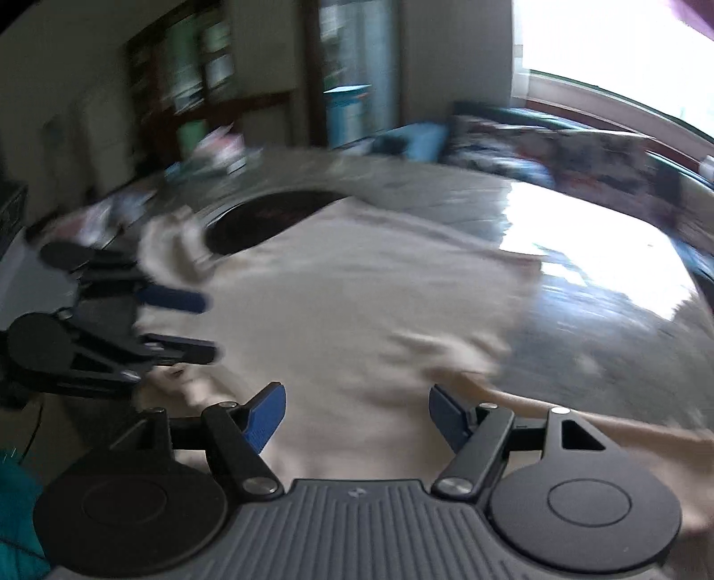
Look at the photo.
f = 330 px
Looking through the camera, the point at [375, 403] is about 19.1cm away.
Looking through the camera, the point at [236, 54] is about 224.4cm away.
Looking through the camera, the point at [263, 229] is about 40.0cm away.
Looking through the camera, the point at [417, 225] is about 37.0cm away.
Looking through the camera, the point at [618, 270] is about 30.6cm away.
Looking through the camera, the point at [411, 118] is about 196.1cm away.
